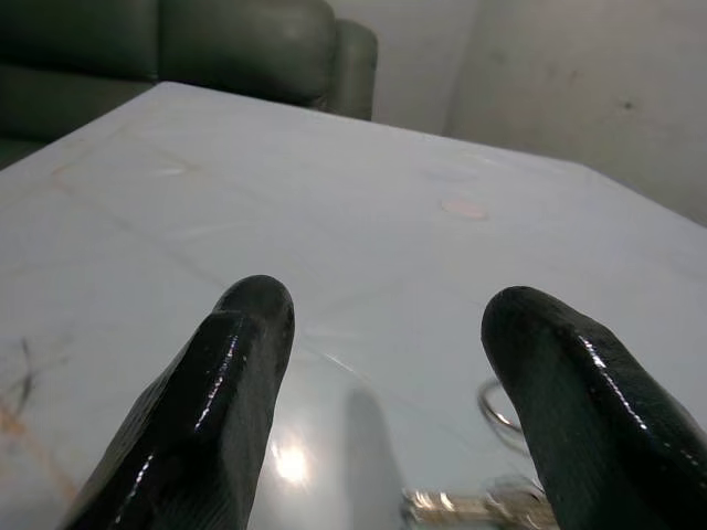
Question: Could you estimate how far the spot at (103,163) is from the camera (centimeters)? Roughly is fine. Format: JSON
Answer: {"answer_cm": 34}

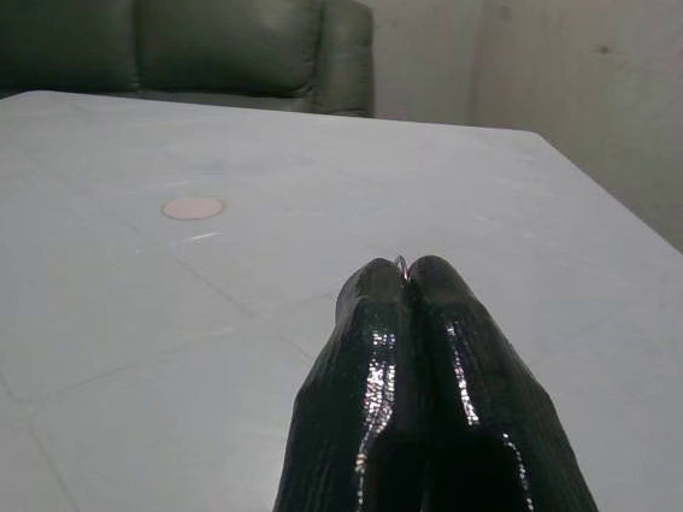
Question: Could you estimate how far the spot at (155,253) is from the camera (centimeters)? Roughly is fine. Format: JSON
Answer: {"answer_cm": 34}

